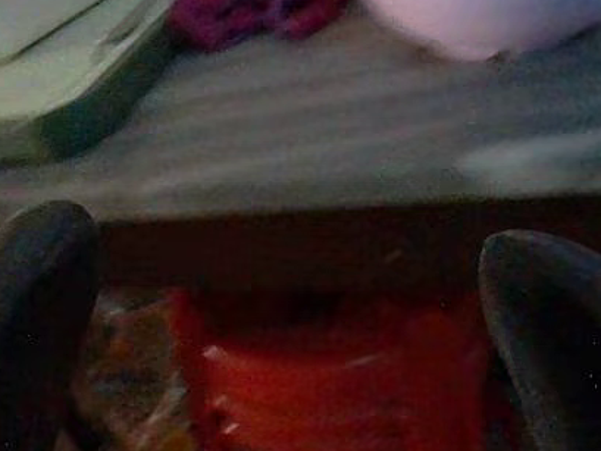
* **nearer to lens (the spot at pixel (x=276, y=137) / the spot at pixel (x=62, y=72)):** spot at pixel (x=276, y=137)
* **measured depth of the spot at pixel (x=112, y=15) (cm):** 37.6
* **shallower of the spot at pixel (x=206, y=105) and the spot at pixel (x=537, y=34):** spot at pixel (x=537, y=34)
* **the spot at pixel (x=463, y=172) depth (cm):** 21.1
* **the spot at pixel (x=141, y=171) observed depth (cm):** 25.1
